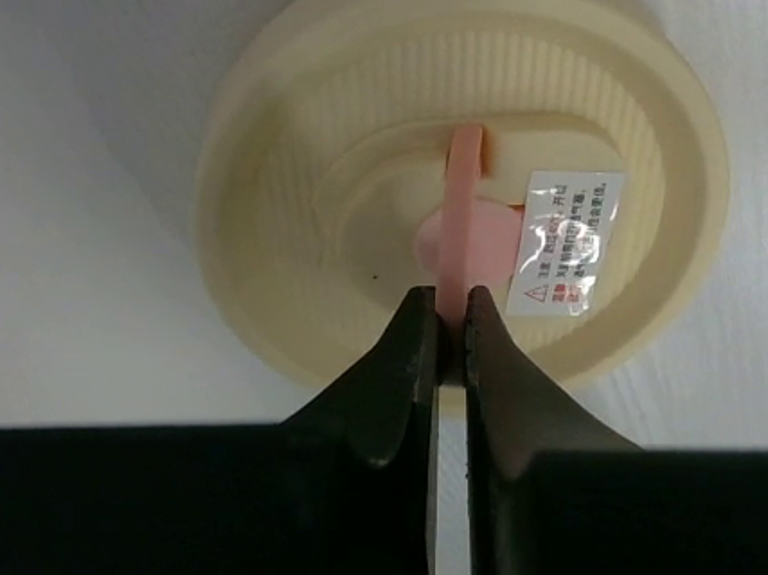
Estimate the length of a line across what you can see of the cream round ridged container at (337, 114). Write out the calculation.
Actual size: about 10.6 cm
Opposite edges: (200, 166), (725, 162)
Size in pixels = sqrt((725 - 200)^2 + (166 - 162)^2) = 525 px
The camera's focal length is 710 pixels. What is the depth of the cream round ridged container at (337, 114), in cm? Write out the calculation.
Distance from the camera = focal length * actual size / size in pixels = 710 * 10.6 / 525 = 14.3 cm
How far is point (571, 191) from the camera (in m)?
0.148
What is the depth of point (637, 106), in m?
0.143
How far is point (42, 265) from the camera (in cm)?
16.9
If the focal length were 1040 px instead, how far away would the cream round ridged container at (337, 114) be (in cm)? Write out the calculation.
Distance from the camera = focal length * actual size / size in pixels = 1040 * 10.6 / 525 = 21.0 cm
